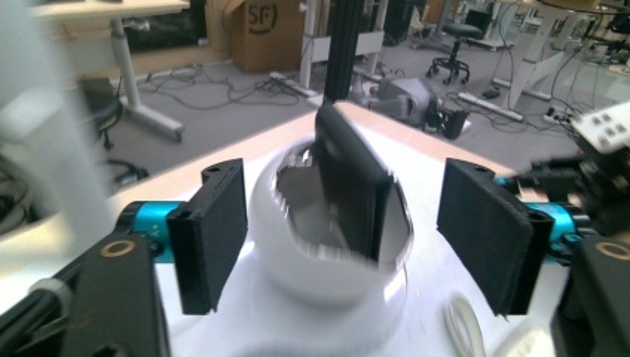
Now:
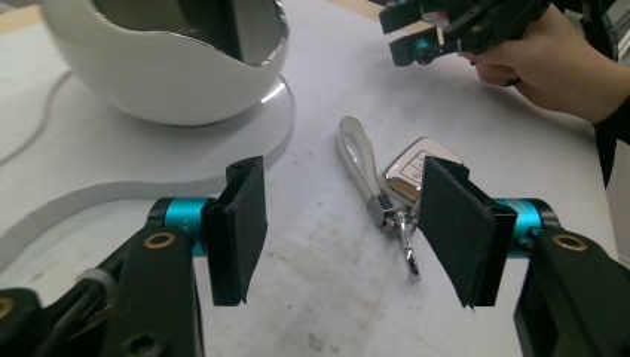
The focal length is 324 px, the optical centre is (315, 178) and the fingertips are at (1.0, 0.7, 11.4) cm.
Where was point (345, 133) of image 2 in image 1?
[454, 308]
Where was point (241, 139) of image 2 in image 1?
[365, 314]
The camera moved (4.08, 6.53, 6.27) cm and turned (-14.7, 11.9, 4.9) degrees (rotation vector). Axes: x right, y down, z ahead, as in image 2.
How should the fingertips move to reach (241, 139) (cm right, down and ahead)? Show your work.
Match in image 1: (365, 314)
Lens distortion: small
Without the rotation = (365, 314) rotated by (14.7, -11.9, -4.9) degrees = (303, 221)
Parallax in y = 221 - 139 = 82 px
Pixels from centre = 221 - 178 = 43 px
Depth = (focal length * move down - pixels from centre * move ahead) / parallax = (324 * 6.53 - 43 * 6.27) / 82 = (2115.72 - 269.61) / 82 = 1846.11 / 82 = 22.5 cm
Right of the camera = (x - centre x) * depth / focal length = (241 - 315) * 22.5 / 324 = -5.1 cm
Down from the camera = (y - centre y) * depth / focal length = (139 - 178) * 22.5 / 324 = -2.7 cm
Offset = (right, down, depth) - fingertips = (-5.1, -2.7, 22.5) - (1.0, 0.7, 11.4) = (-6.1, -3.4, 11.1) cm
Between the fingers? no
